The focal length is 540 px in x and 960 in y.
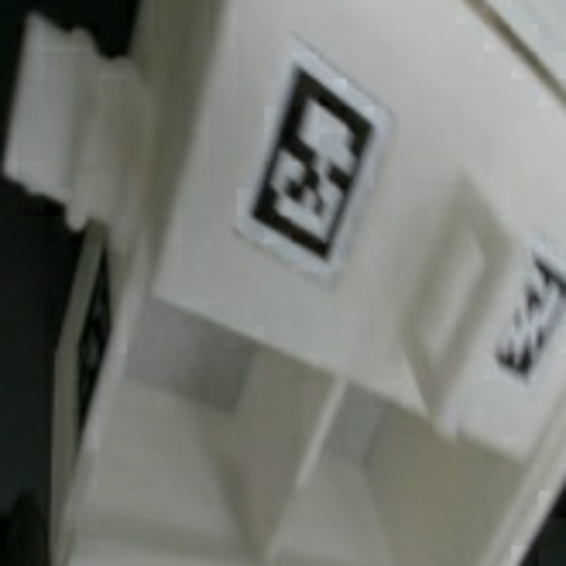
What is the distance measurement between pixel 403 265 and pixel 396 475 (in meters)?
0.103

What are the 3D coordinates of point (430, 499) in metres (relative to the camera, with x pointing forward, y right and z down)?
(0.198, 0.054, 0.045)

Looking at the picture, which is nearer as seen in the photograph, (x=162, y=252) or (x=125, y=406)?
(x=162, y=252)

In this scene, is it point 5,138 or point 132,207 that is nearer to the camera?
point 132,207

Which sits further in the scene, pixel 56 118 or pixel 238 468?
pixel 238 468

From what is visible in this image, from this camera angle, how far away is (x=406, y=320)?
128 mm

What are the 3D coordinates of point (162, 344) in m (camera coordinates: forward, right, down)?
(0.179, -0.039, 0.011)

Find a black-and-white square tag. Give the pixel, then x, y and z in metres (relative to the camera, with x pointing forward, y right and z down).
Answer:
(320, 156), at (0.106, 0.007, -0.014)

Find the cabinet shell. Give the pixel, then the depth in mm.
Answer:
[355, 265], 119 mm

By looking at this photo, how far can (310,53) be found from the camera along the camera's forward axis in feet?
0.321

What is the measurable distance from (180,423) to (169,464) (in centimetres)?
1.5

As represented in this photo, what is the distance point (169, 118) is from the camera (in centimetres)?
10.8

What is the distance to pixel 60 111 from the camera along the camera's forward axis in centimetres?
10.9

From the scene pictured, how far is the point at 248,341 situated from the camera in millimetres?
189

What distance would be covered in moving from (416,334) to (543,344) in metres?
0.050

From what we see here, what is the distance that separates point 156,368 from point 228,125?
3.76 inches

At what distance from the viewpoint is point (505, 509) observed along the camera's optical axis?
0.574 ft

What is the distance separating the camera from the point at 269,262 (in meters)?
0.111

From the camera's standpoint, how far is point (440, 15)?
0.104m
